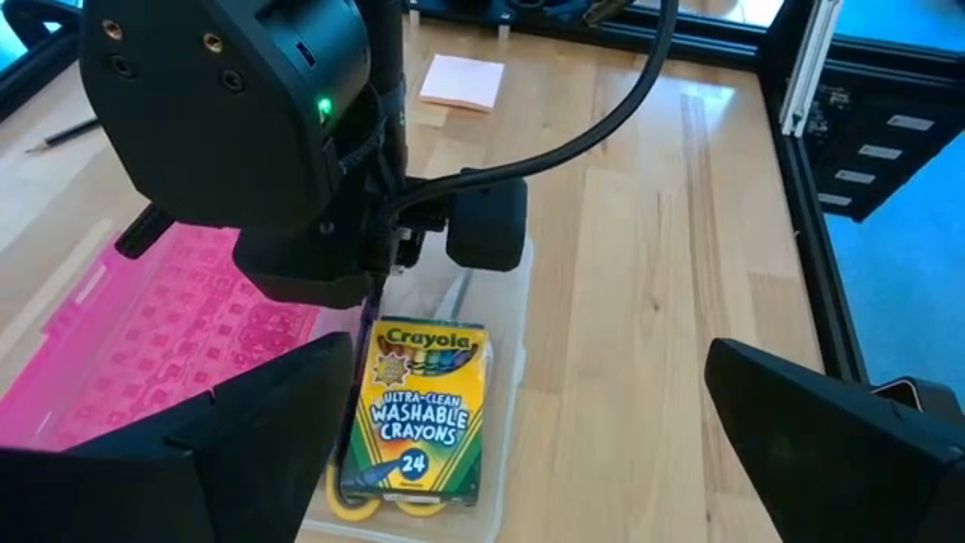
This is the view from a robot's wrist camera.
What's the horizontal offset of the yellow-green crayon box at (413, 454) from the tool tip in this view (mm)? Just the number. Positive means right. Answer: -50
Vertically, in the tool's frame, how far is it from the tool tip's line to the yellow-green crayon box (mm)? Just the number. Count up as positive. Answer: -123
